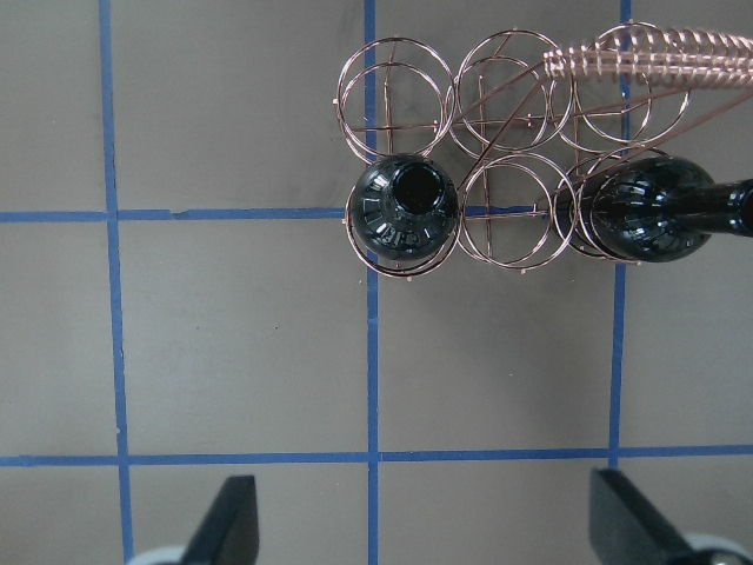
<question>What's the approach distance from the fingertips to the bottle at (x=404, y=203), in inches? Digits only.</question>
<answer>4.3</answer>
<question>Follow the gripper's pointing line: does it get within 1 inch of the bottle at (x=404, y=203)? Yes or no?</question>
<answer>No.</answer>
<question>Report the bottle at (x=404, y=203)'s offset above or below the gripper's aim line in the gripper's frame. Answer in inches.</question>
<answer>up by 3.4</answer>
